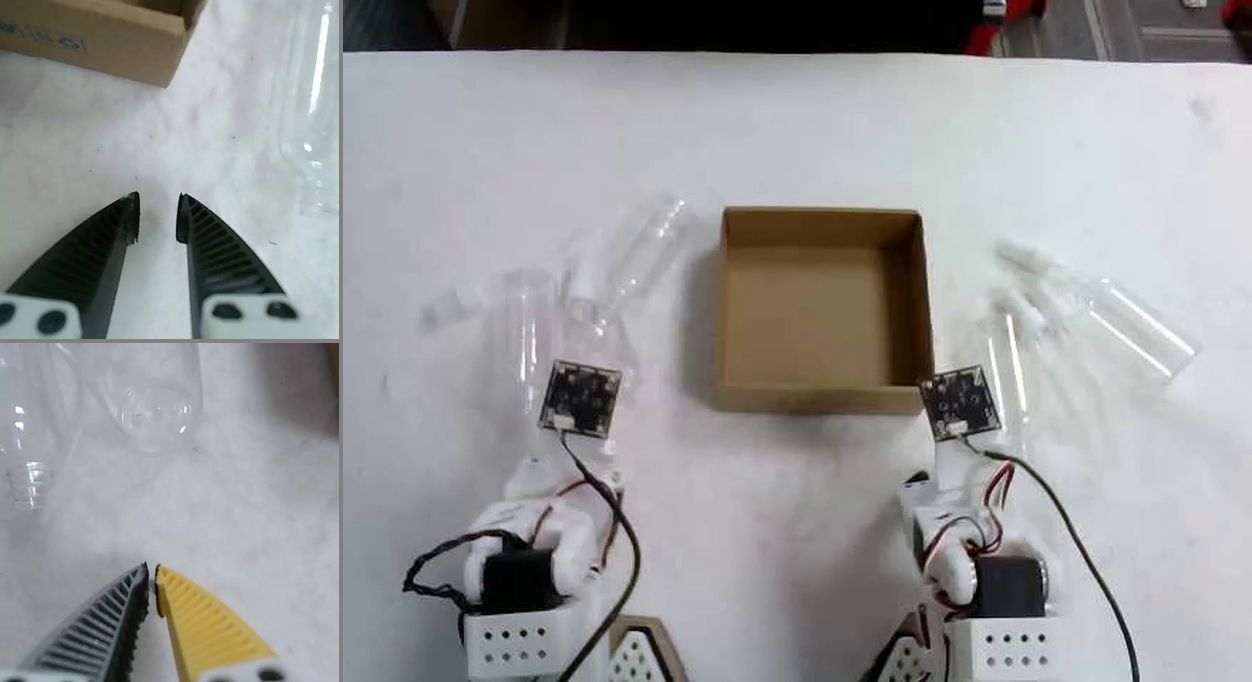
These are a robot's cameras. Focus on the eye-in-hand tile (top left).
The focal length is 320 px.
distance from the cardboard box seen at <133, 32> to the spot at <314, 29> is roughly 6 inches
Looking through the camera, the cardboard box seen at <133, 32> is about 4 inches away.
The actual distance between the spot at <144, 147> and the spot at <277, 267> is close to 4 inches.
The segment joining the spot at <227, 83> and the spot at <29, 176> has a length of 5 inches.
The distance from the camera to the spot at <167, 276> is 7 inches.
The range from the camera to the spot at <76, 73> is 7 inches.
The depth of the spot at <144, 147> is 7 inches.
